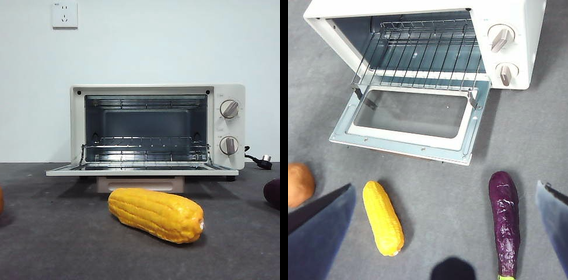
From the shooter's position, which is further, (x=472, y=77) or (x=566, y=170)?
(x=472, y=77)

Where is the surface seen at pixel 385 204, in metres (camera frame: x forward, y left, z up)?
(0.437, 0.068, -0.106)

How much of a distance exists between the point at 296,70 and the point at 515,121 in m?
0.60

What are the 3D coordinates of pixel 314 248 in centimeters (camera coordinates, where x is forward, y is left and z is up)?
(7.4, 3.0, -2.9)

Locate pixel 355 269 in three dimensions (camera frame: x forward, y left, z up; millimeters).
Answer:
(101, 27, -48)

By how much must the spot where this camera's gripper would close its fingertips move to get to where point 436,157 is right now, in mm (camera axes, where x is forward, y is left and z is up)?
(297, -3, -4)

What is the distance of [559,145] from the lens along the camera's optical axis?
0.41m

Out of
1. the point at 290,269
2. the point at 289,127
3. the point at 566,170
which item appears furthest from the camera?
the point at 289,127

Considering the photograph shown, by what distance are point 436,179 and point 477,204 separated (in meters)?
0.09

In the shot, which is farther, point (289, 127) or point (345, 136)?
point (289, 127)

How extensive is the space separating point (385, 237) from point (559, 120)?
1.098 feet

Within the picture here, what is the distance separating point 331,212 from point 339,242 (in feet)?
0.04

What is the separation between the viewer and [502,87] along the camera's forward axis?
1.492ft

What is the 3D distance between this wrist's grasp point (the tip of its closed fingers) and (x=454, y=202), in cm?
31.3

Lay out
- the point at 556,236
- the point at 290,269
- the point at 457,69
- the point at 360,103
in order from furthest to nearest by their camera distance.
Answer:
1. the point at 360,103
2. the point at 457,69
3. the point at 556,236
4. the point at 290,269

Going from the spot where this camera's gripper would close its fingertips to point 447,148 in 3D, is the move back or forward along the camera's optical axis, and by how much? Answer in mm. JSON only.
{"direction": "forward", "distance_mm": 299}

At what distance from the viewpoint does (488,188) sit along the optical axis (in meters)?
0.41

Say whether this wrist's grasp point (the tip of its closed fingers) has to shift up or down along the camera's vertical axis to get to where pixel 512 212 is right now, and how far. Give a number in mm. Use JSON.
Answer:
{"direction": "down", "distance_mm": 76}

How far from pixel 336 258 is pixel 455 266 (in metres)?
0.35

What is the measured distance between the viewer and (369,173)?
1.707ft

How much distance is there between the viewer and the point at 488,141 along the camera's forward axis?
457mm

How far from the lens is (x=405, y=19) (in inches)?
22.70

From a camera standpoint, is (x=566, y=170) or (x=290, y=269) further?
(x=566, y=170)

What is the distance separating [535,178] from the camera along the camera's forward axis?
0.40 meters

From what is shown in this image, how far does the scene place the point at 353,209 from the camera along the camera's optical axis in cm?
10.1

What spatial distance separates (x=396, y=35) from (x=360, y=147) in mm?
264

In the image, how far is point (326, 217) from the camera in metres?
0.09
